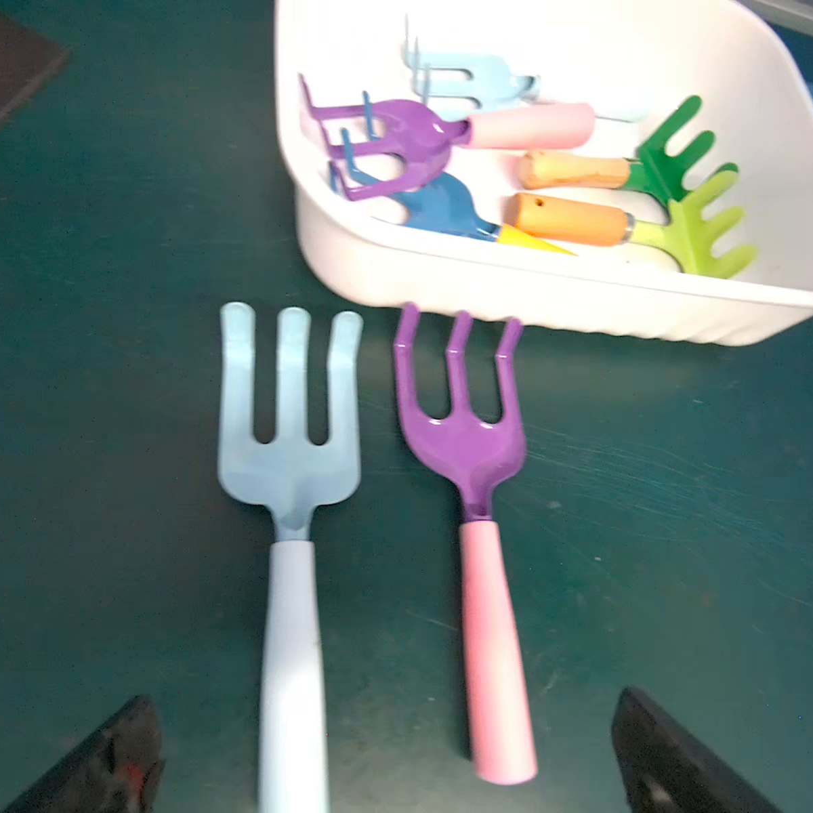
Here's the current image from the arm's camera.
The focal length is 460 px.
1. What is the full left/right, up/down, forward/back move of the jaws toward the pale wooden handle at (x=545, y=171)?
[a] right 10.0 cm, up 9.5 cm, forward 26.3 cm
[b] right 10.0 cm, down 9.5 cm, forward 26.3 cm
[c] left 10.0 cm, down 9.5 cm, forward 26.3 cm
[d] left 10.0 cm, up 9.5 cm, forward 26.3 cm
[a]
2. Find the left/right offset of the pink handle at (x=496, y=675) relative to the tips of the gripper.
[a] left 4.5 cm
[b] right 4.5 cm
[b]
3. For this image, determine the depth of the pink handle at (x=496, y=675).
[a] 35.2 cm
[b] 10.3 cm
[c] 19.1 cm
[c]
